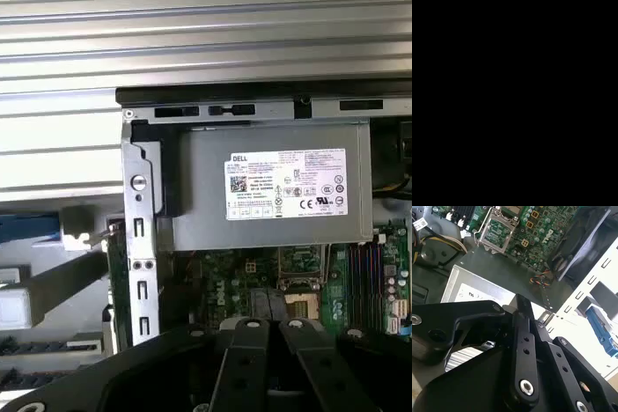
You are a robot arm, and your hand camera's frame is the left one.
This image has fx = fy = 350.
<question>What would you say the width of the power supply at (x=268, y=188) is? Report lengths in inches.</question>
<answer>3.0</answer>
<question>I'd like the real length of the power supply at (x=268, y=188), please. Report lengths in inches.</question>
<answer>4.8</answer>
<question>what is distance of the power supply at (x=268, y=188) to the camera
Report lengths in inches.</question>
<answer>8.8</answer>
